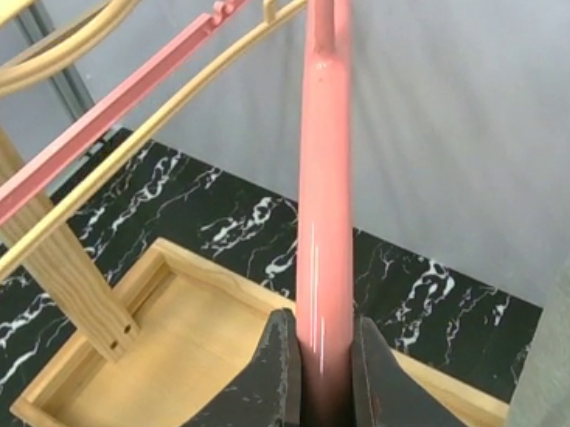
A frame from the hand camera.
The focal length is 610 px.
As far as I can tell, the spot at 379,415 is 82 millimeters from the camera.
From the viewpoint of this photo, the spot at 213,260 is 750 millimeters away.
The distance from the camera to the spot at 76,84 is 872 millimeters.
